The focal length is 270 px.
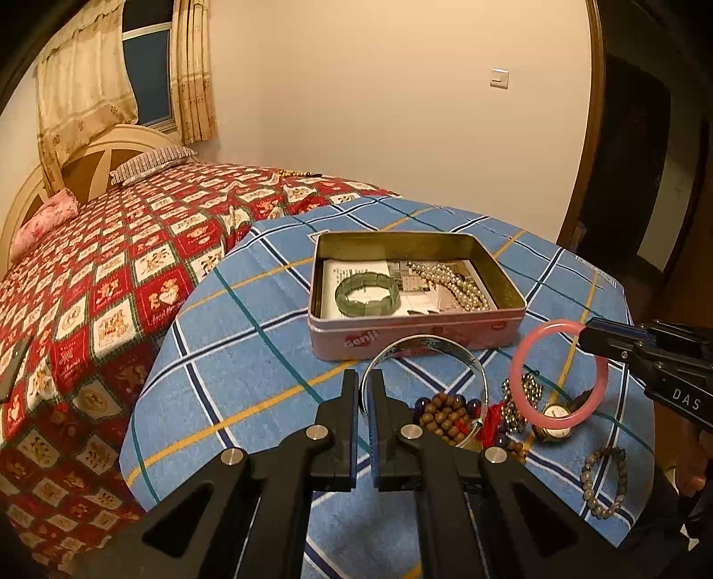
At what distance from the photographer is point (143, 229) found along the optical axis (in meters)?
0.483

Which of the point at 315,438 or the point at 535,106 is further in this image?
the point at 535,106

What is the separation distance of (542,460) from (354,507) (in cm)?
14.2

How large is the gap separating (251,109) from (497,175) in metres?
2.080

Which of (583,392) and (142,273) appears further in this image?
(142,273)

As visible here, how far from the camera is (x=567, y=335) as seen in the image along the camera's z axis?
0.804ft

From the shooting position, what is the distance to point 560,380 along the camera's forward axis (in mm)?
202

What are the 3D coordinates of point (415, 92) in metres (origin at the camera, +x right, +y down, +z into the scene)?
(0.288, -1.105, 1.070)

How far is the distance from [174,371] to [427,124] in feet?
4.802

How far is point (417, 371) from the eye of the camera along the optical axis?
0.735 feet

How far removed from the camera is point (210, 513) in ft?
0.138

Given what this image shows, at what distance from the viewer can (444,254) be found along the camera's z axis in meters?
0.343

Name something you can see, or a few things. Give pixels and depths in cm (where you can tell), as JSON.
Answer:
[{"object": "red patterned bed", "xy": [112, 285]}, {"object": "green bracelet", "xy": [368, 294]}, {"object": "blue plaid cloth", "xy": [250, 339], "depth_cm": 23.9}, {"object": "pearl necklace", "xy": [450, 281]}, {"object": "grey bead bracelet", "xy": [606, 483]}, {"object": "silver bangle", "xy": [424, 345]}]

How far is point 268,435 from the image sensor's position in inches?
6.68

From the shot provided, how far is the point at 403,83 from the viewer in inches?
42.24

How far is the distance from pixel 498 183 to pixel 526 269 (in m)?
1.023

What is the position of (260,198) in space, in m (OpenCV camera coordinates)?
(-0.210, -0.231, 0.528)

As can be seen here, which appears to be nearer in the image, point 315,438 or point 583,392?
point 315,438
